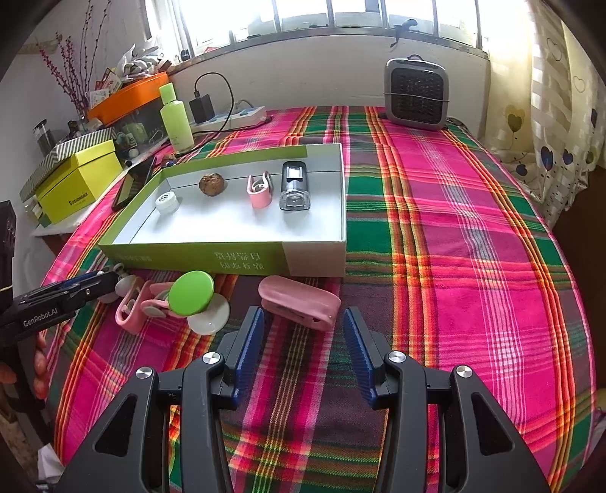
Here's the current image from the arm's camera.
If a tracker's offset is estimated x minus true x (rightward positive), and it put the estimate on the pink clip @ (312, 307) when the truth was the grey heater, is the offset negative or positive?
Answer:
negative
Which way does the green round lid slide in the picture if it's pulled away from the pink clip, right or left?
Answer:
left
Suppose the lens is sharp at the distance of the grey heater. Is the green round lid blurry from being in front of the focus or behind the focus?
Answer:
in front of the focus
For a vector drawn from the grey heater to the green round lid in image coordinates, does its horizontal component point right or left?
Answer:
left
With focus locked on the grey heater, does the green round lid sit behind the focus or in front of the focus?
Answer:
in front of the focus
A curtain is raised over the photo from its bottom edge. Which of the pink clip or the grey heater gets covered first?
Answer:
the pink clip
